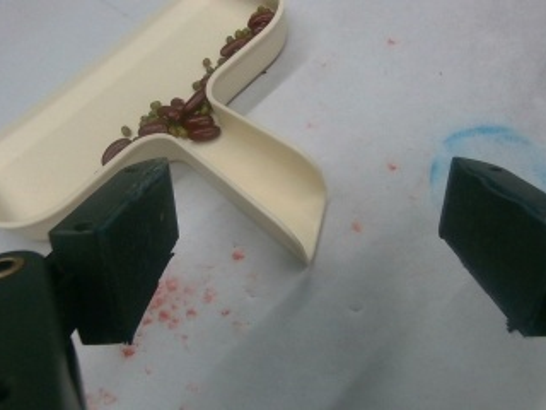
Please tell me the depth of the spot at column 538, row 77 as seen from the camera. 0.147 meters or so.
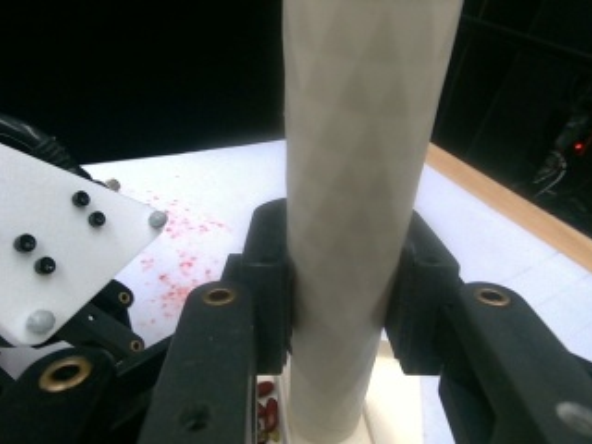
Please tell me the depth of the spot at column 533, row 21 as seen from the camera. 1.185 meters or so.
